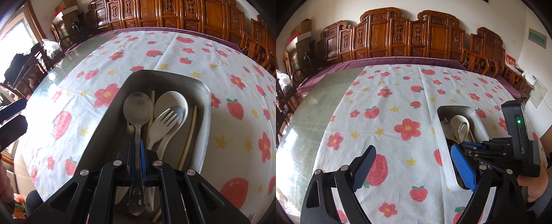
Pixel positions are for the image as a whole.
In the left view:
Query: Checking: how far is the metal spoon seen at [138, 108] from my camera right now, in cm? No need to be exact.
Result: 15
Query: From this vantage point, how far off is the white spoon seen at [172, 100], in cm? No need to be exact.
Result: 15
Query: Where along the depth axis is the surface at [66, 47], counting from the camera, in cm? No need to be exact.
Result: 103
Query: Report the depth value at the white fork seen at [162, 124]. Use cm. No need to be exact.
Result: 14
